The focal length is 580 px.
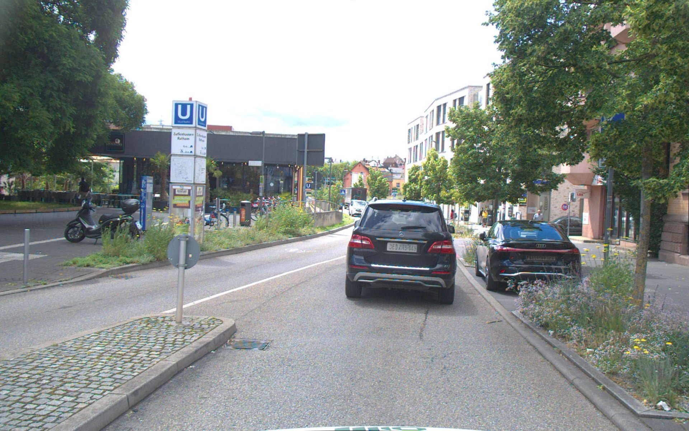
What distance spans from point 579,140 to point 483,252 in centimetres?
705

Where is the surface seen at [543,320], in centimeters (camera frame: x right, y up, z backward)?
(256, -138, -770)

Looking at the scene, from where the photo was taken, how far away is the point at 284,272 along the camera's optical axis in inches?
530

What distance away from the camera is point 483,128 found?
18.5 m

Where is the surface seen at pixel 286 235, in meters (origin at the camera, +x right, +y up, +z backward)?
(-2.67, -0.93, -24.51)

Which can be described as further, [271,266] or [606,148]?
[271,266]

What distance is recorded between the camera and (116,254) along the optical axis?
13519mm

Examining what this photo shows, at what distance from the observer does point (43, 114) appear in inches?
688

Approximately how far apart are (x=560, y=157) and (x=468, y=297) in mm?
4305

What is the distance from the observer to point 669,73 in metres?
5.55

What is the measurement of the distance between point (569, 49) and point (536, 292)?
3230mm

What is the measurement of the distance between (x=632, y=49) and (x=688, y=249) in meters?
14.3

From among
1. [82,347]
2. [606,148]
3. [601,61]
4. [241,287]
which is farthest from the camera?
[241,287]

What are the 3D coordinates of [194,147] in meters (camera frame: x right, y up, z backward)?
(-4.40, 1.74, -16.35)

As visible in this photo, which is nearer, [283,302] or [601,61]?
[601,61]

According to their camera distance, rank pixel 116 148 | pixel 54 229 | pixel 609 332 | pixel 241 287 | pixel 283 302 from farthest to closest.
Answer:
pixel 116 148, pixel 54 229, pixel 241 287, pixel 283 302, pixel 609 332

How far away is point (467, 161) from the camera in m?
19.6

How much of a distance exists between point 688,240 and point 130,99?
25.4 m

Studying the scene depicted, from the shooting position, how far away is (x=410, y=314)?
8.88 meters

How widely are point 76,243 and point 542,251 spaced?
40.2 ft

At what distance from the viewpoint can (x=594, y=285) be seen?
793 centimetres

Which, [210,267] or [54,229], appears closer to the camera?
[210,267]

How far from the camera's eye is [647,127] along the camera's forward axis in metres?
5.99
